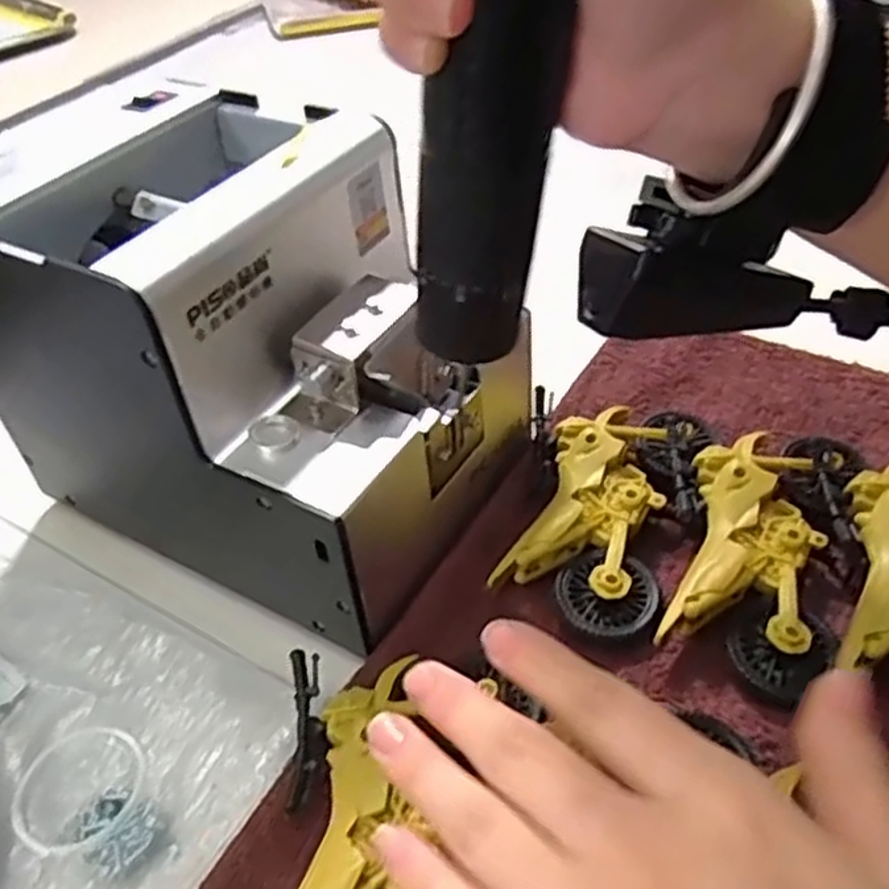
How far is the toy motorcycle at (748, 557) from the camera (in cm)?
31.2
